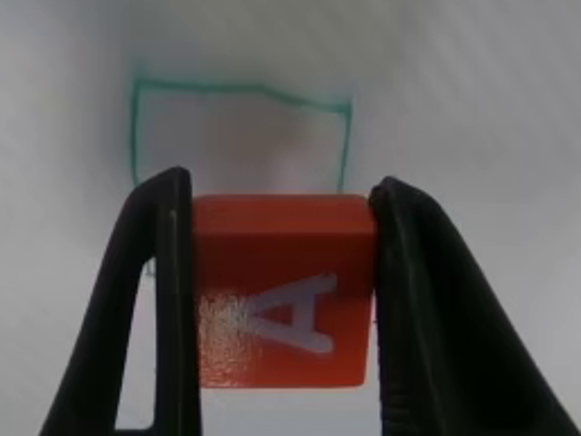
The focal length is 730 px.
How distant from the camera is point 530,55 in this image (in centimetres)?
13.5

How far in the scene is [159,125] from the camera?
0.13 meters

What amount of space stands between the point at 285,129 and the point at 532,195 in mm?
51

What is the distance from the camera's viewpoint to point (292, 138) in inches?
5.43

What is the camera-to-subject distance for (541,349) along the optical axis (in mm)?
166

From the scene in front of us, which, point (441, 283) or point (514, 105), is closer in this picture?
point (441, 283)

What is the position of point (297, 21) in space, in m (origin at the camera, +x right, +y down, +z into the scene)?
(0.001, -0.034, 0.128)

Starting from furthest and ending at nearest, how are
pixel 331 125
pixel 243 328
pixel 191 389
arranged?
pixel 331 125
pixel 243 328
pixel 191 389

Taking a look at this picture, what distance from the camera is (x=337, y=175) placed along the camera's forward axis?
0.14m

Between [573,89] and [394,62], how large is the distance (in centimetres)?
3.4

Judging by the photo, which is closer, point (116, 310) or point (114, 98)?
point (116, 310)

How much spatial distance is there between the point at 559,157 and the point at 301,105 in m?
0.05

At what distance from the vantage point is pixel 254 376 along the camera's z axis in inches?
4.69

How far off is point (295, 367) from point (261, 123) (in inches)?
1.79

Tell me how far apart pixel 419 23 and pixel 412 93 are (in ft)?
0.04

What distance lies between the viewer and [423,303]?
0.312 ft

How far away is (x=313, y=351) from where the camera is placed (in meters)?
0.12

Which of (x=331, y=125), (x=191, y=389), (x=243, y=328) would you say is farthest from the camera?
(x=331, y=125)

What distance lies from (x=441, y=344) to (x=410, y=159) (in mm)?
58

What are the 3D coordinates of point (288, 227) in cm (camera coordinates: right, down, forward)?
(-0.1, 0.1, 11.1)

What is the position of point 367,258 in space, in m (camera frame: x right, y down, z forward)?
(0.011, 0.006, 0.113)

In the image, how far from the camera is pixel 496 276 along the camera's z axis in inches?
6.15

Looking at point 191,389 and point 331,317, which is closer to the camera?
point 191,389
